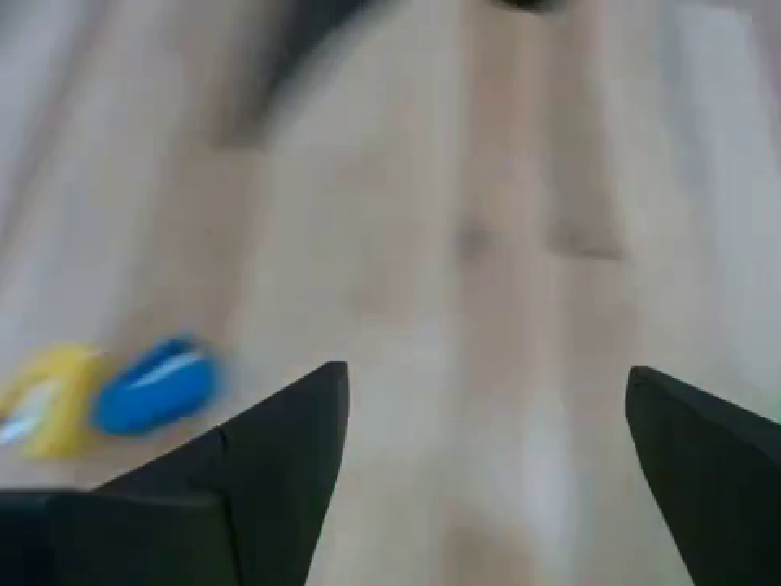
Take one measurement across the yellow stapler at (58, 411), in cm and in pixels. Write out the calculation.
Real span: about 3.6 cm
Endpoints: (20, 373), (90, 443)
Span in pixels = sqrt((90 - 20)^2 + (443 - 373)^2) = 99 px
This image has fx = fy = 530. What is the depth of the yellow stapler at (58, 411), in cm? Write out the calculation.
Distance = focal length * real span / span in pixels = 530 * 3.6 / 99 = 19.3 cm
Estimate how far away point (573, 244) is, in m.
0.246
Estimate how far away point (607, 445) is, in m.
0.211
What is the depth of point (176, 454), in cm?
6.8
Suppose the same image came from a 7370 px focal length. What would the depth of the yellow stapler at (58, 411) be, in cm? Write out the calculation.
Distance = focal length * real span / span in pixels = 7370 * 3.6 / 99 = 268.0 cm
